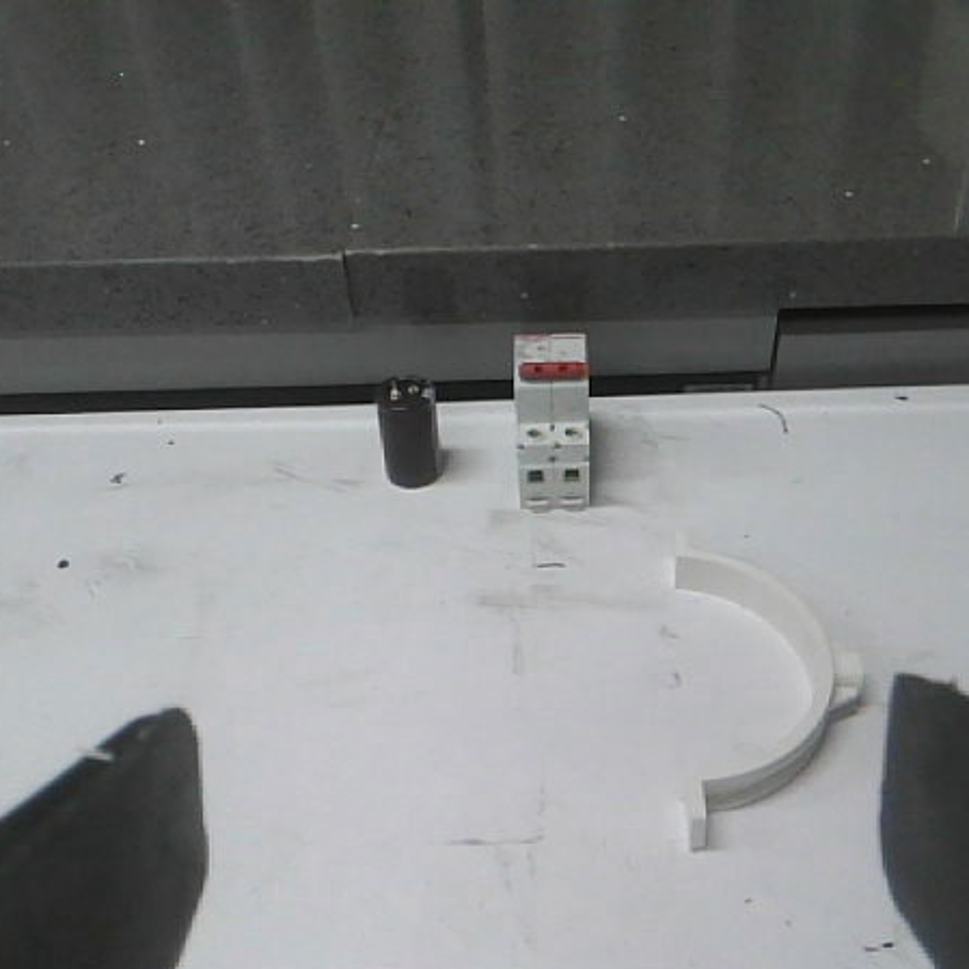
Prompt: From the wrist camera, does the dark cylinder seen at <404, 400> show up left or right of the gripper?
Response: It's left for the dark cylinder seen at <404, 400>.

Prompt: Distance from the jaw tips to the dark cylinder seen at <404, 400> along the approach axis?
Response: 15.6 in more.

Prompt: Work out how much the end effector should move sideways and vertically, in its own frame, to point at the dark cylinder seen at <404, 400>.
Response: Move the gripper 2.6 in left and 2.6 in down.

